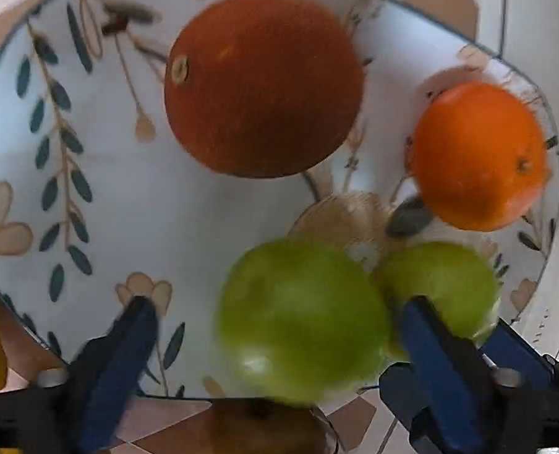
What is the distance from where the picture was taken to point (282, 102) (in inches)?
3.33

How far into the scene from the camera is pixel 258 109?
3.31 inches

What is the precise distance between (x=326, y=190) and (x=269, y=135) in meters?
0.066

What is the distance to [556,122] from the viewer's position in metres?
0.209

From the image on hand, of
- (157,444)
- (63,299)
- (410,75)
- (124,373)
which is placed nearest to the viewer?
(124,373)

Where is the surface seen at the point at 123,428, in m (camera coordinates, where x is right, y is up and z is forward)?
(-0.077, -0.102, 0.159)

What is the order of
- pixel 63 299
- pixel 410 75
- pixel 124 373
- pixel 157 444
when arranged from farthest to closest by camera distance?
pixel 157 444 → pixel 410 75 → pixel 63 299 → pixel 124 373

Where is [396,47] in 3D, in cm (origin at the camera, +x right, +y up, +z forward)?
(4.7, 7.0, 13.3)

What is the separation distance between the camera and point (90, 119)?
0.364 ft

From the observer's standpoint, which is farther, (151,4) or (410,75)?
(410,75)

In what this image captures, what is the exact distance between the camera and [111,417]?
0.252ft

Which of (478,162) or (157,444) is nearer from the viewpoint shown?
(478,162)

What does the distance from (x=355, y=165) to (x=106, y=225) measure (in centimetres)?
10.0

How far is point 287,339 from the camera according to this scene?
4.06 inches

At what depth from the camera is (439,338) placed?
0.091 metres

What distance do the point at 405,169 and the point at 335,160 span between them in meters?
0.036

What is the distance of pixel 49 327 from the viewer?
0.356 ft

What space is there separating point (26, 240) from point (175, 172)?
58 millimetres

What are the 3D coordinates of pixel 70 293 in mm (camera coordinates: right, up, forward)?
(-73, -25, 118)

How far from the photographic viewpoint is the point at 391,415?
221 millimetres

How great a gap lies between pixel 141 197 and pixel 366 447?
0.218m

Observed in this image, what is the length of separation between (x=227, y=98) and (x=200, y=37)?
0.66 inches

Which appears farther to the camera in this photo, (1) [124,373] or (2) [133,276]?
(2) [133,276]
